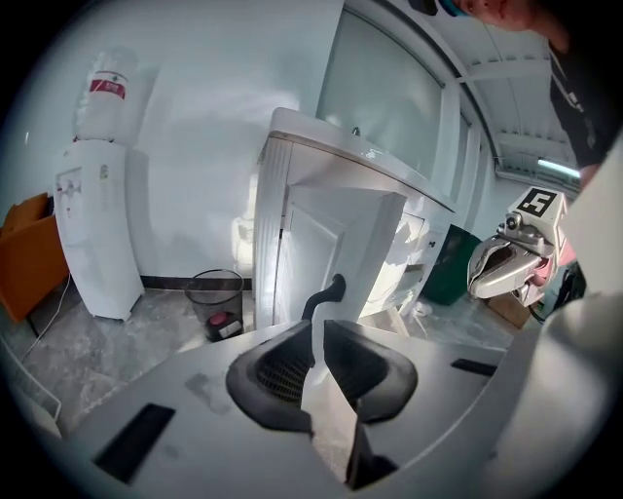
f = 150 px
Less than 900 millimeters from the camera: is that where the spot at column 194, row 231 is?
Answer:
yes
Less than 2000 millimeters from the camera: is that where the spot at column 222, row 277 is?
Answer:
yes
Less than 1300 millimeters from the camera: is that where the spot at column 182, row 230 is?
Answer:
yes
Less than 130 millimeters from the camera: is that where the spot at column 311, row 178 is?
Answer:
no
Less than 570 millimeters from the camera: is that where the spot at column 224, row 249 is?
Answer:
no
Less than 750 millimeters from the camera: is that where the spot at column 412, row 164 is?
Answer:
no
